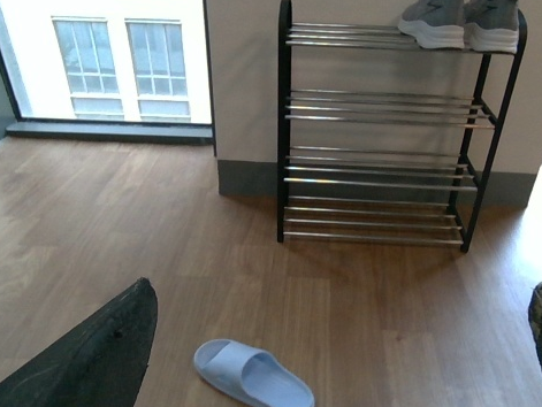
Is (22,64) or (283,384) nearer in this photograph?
(283,384)

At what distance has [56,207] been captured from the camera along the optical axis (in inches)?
49.70

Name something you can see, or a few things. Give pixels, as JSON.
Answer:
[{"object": "black-framed shoe rack", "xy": [380, 107]}]

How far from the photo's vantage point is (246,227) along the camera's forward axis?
3.789 ft

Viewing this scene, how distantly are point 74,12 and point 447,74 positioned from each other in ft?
4.35

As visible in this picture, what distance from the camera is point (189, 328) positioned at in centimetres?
89.1

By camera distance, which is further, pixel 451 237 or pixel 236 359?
pixel 451 237

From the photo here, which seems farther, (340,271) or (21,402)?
(340,271)

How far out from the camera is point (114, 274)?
40.54 inches

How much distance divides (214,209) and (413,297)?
1.836 feet

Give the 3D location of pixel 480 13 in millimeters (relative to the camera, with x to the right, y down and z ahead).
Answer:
(382, -348, 809)

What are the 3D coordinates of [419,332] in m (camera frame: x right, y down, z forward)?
(0.284, 0.248, 0.864)

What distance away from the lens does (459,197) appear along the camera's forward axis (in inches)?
48.22

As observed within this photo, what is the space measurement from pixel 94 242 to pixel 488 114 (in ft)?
3.22

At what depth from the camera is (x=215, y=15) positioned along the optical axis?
1.06 m

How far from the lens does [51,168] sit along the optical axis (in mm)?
1452

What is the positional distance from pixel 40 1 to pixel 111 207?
92.9 cm

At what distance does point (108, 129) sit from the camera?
5.380 feet
